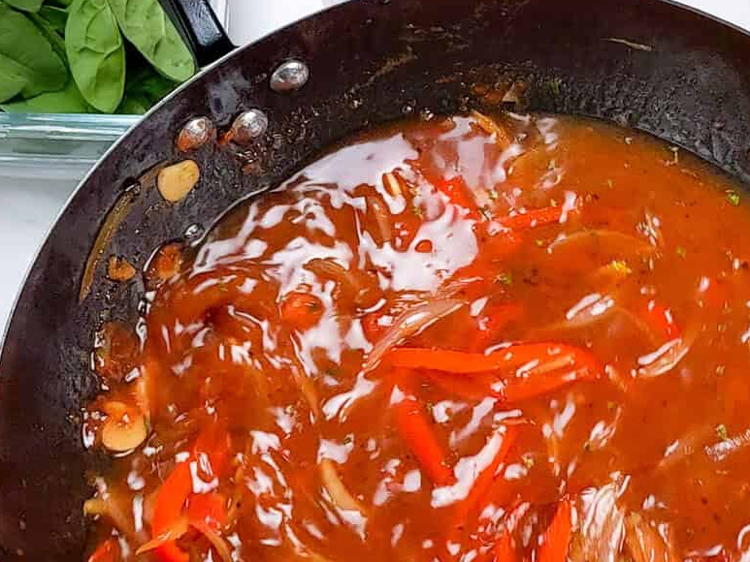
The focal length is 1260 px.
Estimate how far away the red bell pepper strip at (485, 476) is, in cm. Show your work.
Opposite edges: (516, 428), (460, 523)
Actual size ~ 3.9 cm
Apparent size = sqrt((516 - 460)**2 + (523 - 428)**2) = 110 px
Distance from the camera = focal length * actual size / apparent size = 1260 * 3.9 / 110 = 44.7 cm
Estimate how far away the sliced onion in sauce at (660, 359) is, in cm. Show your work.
Opposite edges: (637, 377), (688, 344)
Actual size ~ 2.3 cm
Apparent size = sqrt((688 - 637)**2 + (377 - 344)**2) = 61 px
Distance from the camera = focal length * actual size / apparent size = 1260 * 2.3 / 61 = 47.5 cm
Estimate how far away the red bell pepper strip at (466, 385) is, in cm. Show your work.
Opposite edges: (423, 373), (496, 379)
Actual size ~ 2.6 cm
Apparent size = sqrt((496 - 423)**2 + (379 - 373)**2) = 73 px
Distance from the camera = focal length * actual size / apparent size = 1260 * 2.6 / 73 = 44.9 cm
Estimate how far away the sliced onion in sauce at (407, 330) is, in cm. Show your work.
Opposite edges: (363, 369), (459, 300)
Actual size ~ 4.3 cm
Apparent size = sqrt((459 - 363)**2 + (369 - 300)**2) = 118 px
Distance from the camera = focal length * actual size / apparent size = 1260 * 4.3 / 118 = 45.9 cm
